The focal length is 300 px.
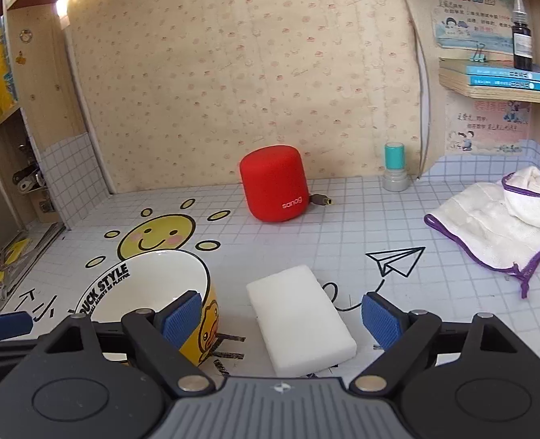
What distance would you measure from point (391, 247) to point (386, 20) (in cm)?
29.1

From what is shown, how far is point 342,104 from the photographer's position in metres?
0.394

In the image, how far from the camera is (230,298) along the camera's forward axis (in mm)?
277

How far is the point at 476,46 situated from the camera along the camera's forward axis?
0.898 feet

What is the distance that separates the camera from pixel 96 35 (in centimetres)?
40.4

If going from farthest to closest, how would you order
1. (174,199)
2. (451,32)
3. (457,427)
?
(174,199)
(451,32)
(457,427)

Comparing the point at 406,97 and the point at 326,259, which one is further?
the point at 406,97

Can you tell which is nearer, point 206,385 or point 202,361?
point 206,385

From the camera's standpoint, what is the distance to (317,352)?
0.620ft

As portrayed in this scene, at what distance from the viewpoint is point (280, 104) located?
41.6cm

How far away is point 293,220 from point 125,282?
0.215 metres

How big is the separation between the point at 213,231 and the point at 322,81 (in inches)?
9.90

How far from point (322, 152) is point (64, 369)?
437 mm

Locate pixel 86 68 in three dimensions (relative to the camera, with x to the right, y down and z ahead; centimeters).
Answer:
(-35.0, -28.4, 44.2)

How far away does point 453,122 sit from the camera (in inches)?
13.46

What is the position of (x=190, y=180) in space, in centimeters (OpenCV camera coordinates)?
(-14.5, -7.1, 53.6)

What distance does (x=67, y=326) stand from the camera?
0.072m
